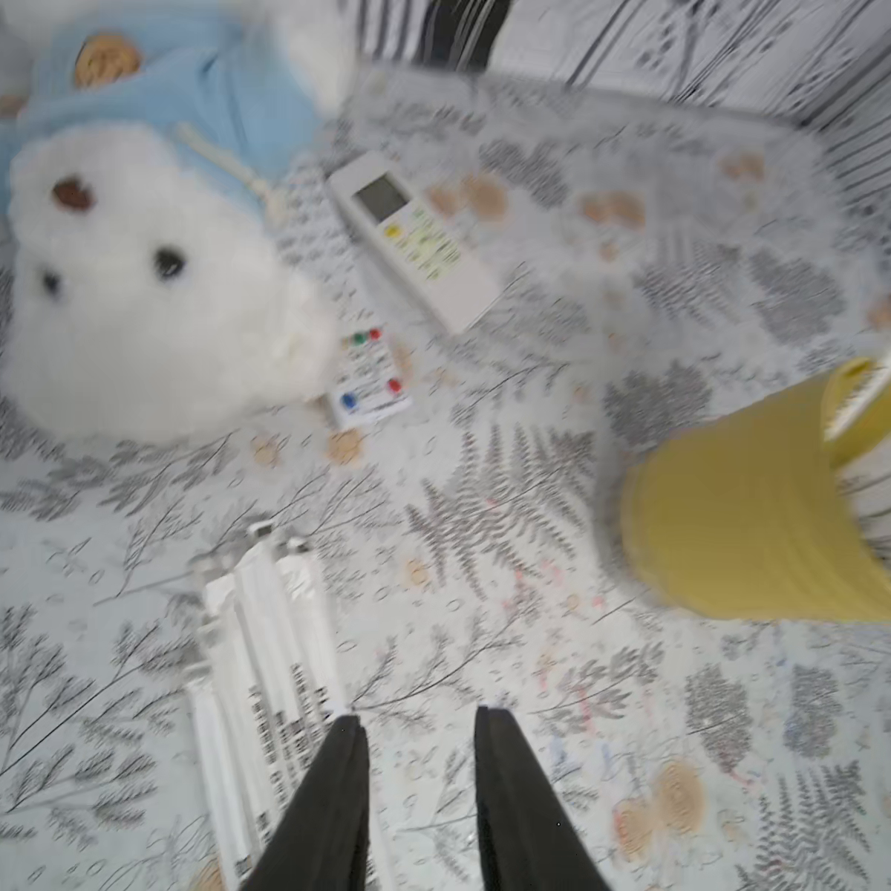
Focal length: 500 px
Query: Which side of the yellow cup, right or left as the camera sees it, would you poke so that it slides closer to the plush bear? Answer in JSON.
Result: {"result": "right"}
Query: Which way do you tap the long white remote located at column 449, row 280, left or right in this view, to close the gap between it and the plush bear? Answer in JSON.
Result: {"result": "left"}
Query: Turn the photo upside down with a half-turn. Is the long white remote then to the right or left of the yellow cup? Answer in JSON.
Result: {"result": "right"}
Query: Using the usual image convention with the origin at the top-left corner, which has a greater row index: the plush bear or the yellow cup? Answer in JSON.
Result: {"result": "the yellow cup"}
